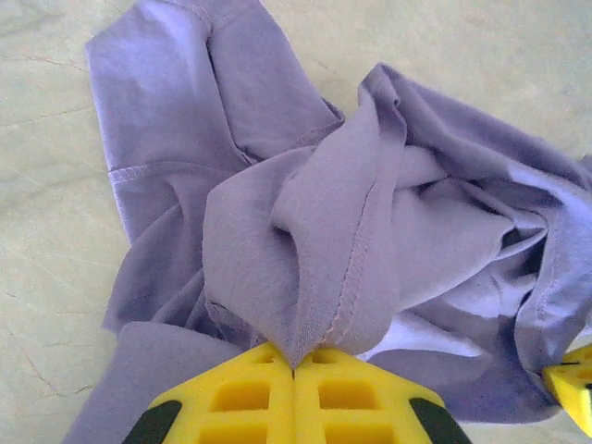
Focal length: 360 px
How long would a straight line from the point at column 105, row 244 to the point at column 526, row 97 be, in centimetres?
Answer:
around 40.0 centimetres
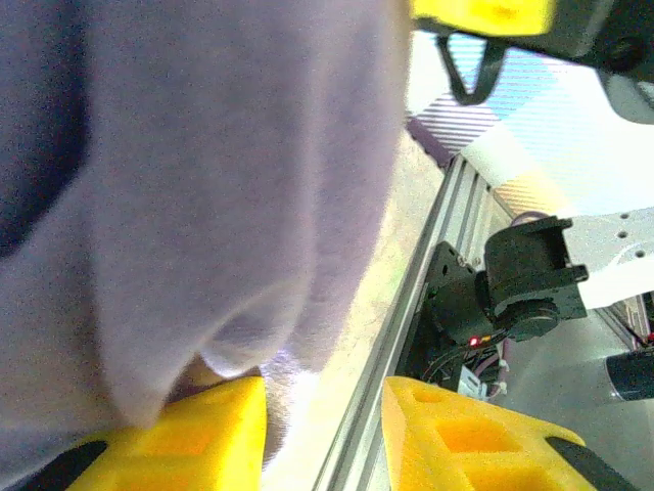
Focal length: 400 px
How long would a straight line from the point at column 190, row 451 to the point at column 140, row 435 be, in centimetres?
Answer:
around 1.0 centimetres
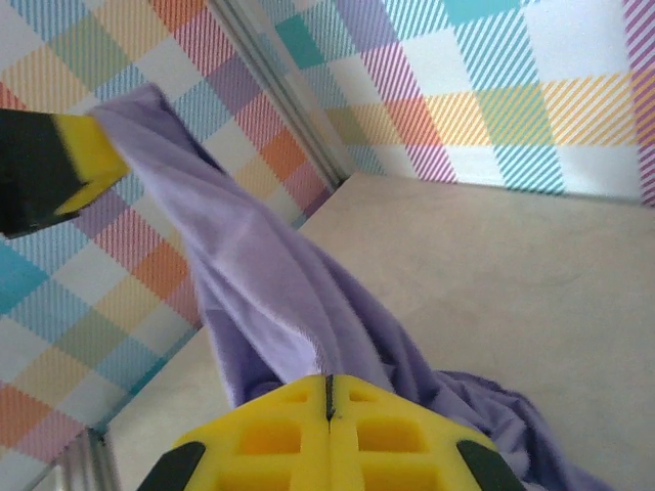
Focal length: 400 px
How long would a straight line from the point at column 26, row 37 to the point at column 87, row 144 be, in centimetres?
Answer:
around 57.2 centimetres
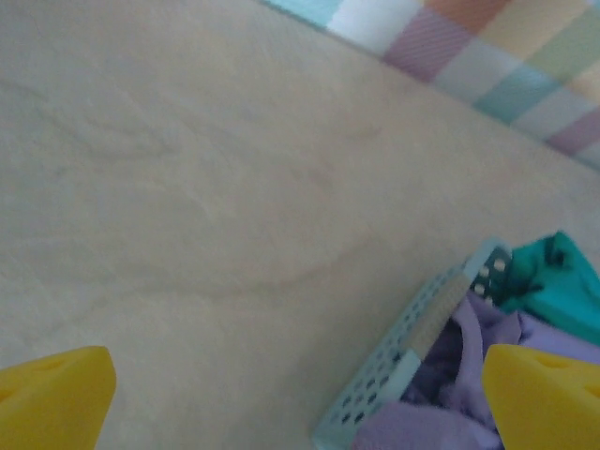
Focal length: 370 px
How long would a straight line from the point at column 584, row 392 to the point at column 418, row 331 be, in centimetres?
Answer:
around 18.2 centimetres
